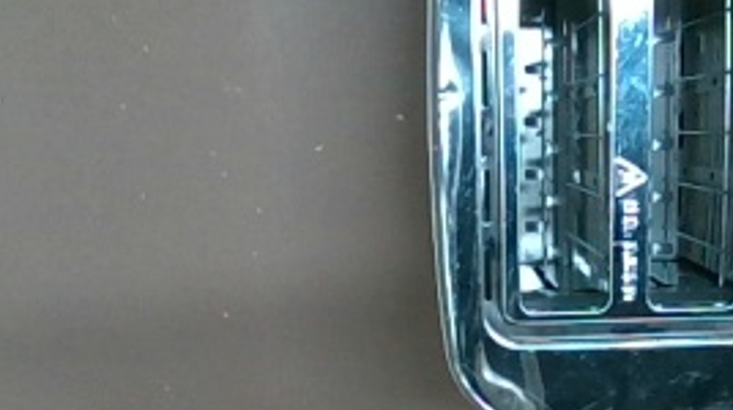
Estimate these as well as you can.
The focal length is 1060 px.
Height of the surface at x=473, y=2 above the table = 0.178 m
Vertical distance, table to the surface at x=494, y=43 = 0.176 m
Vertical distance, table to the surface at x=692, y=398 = 0.180 m
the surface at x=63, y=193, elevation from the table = 0.000 m
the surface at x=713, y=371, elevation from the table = 0.180 m
